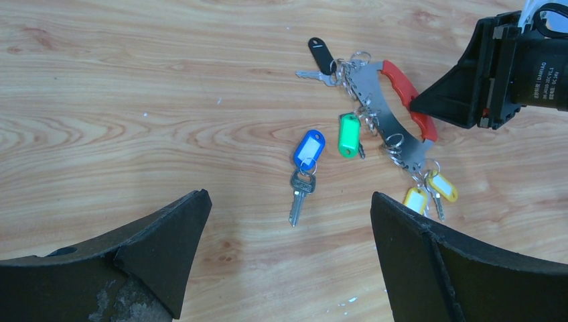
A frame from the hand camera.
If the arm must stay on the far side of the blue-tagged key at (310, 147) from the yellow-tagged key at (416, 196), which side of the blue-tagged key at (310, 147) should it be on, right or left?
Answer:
left
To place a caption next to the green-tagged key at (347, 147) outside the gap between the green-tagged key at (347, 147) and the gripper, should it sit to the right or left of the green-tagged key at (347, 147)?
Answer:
right
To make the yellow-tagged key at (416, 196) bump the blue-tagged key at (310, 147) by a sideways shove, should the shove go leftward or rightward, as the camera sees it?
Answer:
leftward
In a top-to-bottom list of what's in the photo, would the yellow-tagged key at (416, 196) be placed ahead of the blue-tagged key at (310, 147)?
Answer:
no
